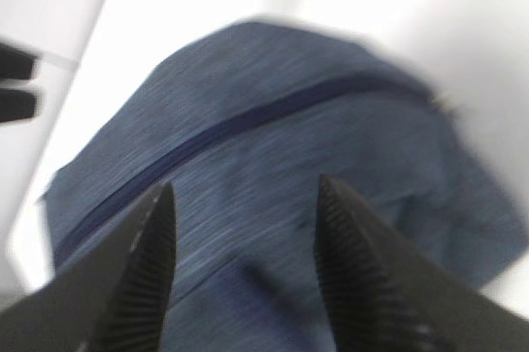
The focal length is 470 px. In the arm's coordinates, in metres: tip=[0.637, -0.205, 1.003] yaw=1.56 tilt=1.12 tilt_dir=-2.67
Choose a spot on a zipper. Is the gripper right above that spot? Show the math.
Zipper: pixel (228, 135)
Going straight down, the gripper lands at: (522, 299)
Gap right in the picture ≈ -0.043 m
Gap up in the picture ≈ 0.051 m
Picture right, in the arm's axes = (cos(yaw), sin(yaw)) = (cos(1.56), sin(1.56)) = (0.011, 1.000)
Picture up, in the arm's axes = (-sin(yaw), cos(yaw)) = (-1.000, 0.011)
Move = gap right × picture right + gap up × picture up = -0.043 × (0.011, 1.000) + 0.051 × (-1.000, 0.011) = (-0.051, -0.042) m
New position = tip + move = (0.637, -0.205) + (-0.051, -0.042) = (0.586, -0.247) m
Distance to move = √((-0.051)² + (-0.042)²) = 0.066 m
Lined up (within 0.02 m)? 0.066 ≥ 0.02, so no
